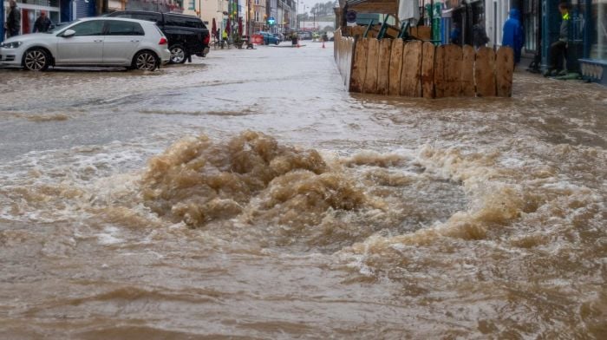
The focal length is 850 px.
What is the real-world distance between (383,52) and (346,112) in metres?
3.29

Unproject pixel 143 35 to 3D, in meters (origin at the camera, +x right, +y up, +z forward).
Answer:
(-4.29, 3.62, 22.75)

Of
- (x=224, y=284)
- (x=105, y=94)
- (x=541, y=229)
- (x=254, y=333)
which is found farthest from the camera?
(x=105, y=94)

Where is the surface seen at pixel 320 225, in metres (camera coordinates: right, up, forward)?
(0.10, -0.34, 5.22)

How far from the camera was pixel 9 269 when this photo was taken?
165 inches

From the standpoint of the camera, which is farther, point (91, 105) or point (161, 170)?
point (91, 105)

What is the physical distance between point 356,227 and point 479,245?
82cm

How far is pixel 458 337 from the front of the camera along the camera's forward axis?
3.33m

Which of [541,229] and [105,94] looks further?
[105,94]

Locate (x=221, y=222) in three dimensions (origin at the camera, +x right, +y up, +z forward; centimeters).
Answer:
(-51, -33, 529)

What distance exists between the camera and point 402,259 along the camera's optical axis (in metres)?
4.41

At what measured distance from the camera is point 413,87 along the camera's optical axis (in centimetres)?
1462

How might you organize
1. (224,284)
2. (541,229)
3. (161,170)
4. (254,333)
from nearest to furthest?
(254,333) < (224,284) < (541,229) < (161,170)

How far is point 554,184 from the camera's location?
6.32m

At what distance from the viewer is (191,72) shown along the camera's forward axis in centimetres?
2238

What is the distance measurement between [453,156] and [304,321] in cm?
428

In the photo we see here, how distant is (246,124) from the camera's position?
10.4m

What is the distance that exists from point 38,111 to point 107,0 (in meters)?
34.9

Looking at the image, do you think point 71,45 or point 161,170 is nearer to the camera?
point 161,170

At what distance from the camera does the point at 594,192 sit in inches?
239

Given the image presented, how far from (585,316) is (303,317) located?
3.88 ft

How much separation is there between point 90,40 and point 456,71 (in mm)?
11320

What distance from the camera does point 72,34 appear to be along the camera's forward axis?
21.7 m
